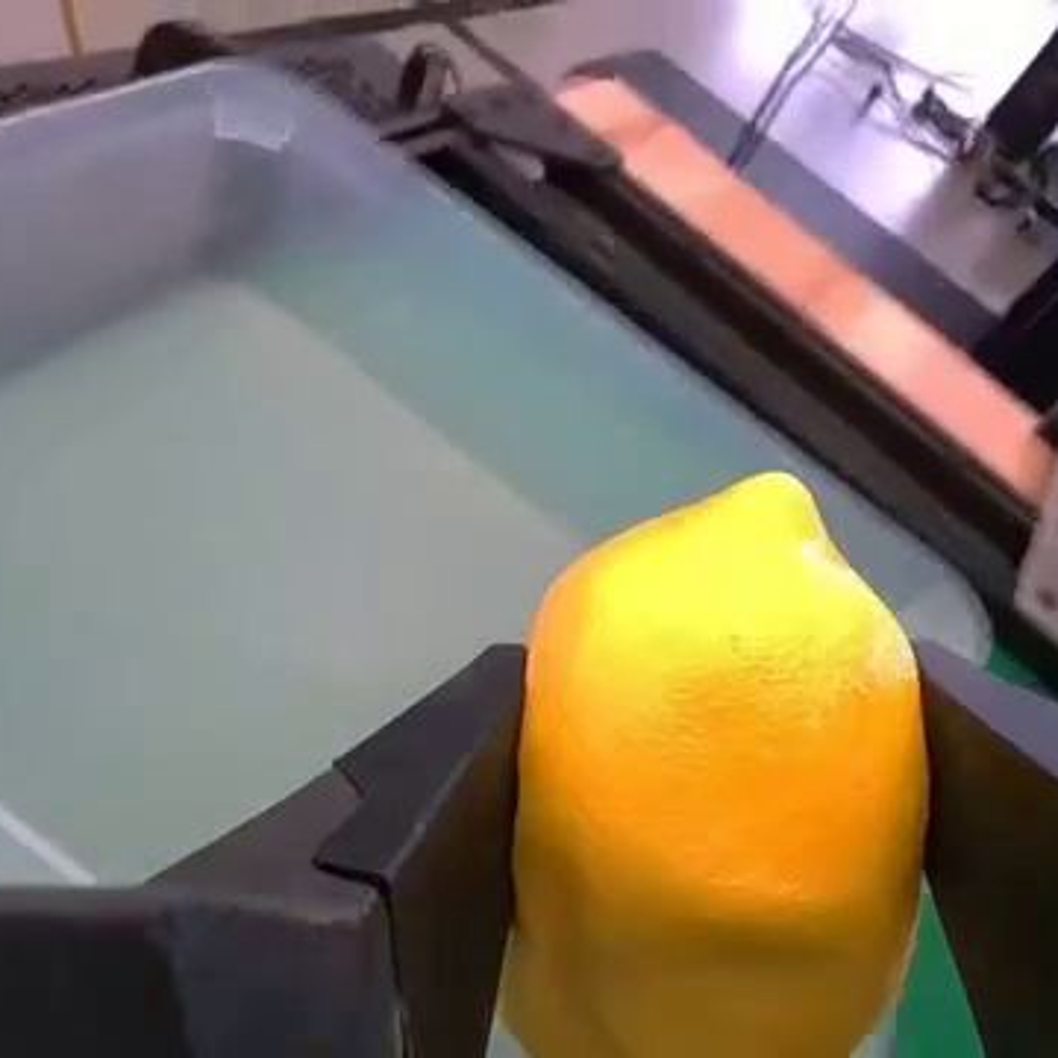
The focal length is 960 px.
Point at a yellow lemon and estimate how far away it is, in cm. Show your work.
Location: (721, 759)
Edge pixels: (523, 756), (924, 782)
Size in pixels = sqrt((924 - 523)^2 + (782 - 756)^2) = 402 px
True size: about 3.8 cm
Distance = focal length * true size / size in pixels = 960 * 3.8 / 402 = 9.1 cm
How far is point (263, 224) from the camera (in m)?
0.297
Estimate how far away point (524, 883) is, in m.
0.089
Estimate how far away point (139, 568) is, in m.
0.231
